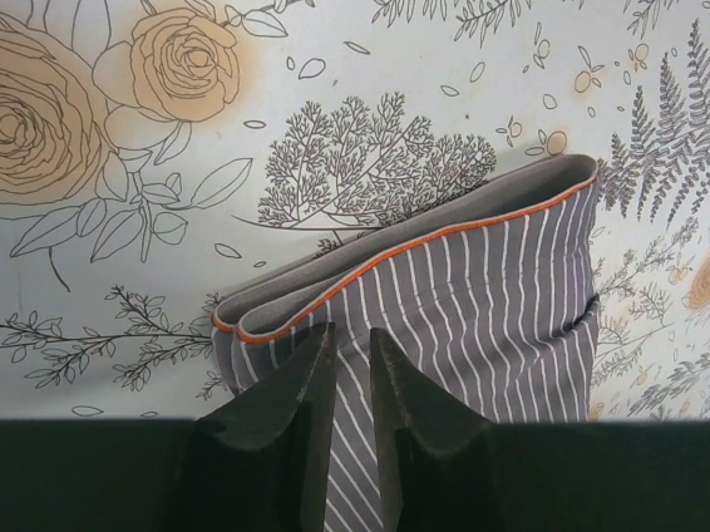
Q1. Is the distance from the camera to the point at x=586, y=90 smaller than the distance from the camera to the point at x=619, y=338? (yes/no)
A1. Yes

Q2. I want to know how far the point at x=577, y=323 is from the camera. [mm] Digits only.
A2. 234

Q3. Compute the norm of the vector from the point at x=619, y=338 to the point at x=586, y=90. [mm] Digits only.
A3. 156

Q4. How far back from the lens is the point at x=78, y=167? [mm] Digits only.
A4. 118

